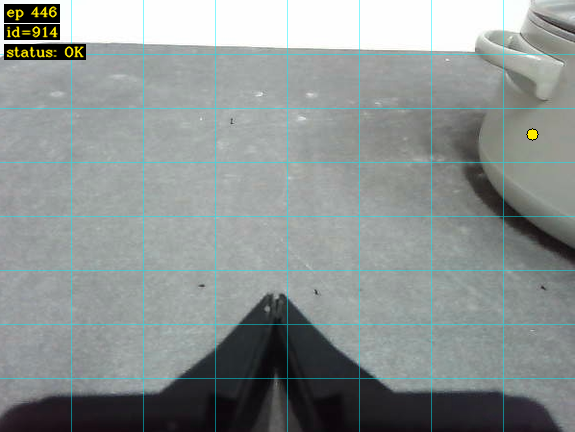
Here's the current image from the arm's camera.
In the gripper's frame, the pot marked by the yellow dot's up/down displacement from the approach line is 2cm up.
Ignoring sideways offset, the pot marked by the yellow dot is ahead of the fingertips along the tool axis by 19cm.
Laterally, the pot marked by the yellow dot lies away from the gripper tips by 18cm right.
